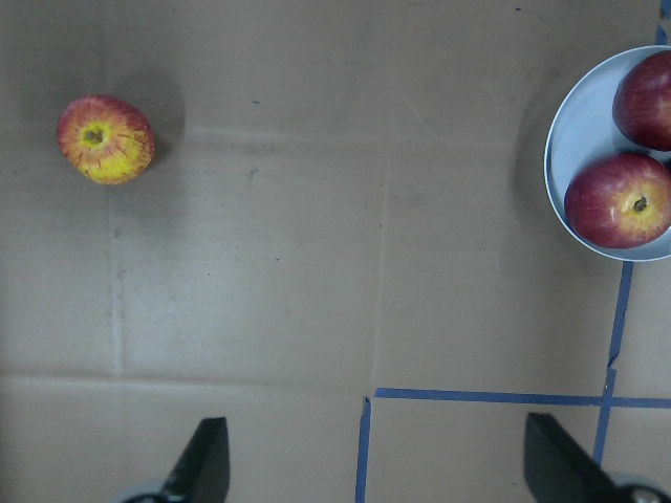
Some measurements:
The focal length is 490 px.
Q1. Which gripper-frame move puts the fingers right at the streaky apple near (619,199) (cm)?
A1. right 20.4 cm / up 7.6 cm / forward 22.7 cm

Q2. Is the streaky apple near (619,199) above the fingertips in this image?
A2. yes

